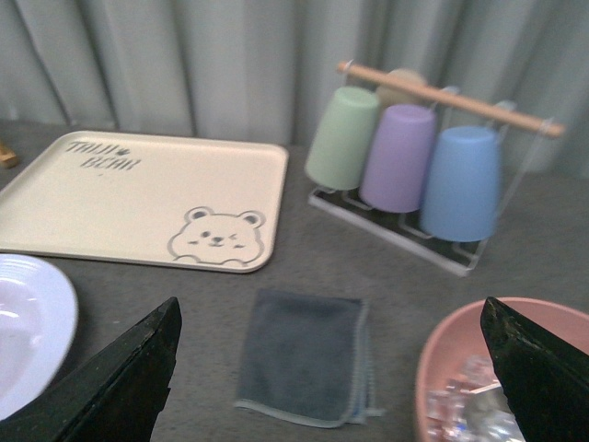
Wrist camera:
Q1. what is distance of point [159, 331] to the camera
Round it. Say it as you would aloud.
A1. nine centimetres

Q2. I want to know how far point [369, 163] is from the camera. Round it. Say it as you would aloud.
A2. forty-four centimetres

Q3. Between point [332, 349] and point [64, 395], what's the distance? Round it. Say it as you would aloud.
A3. twenty-nine centimetres

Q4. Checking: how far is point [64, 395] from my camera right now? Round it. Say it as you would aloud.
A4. seven centimetres

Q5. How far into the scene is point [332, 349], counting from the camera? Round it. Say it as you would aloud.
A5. thirty-three centimetres

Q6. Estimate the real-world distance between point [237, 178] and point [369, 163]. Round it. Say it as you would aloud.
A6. nineteen centimetres

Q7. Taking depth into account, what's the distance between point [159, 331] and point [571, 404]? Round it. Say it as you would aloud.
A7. nine centimetres

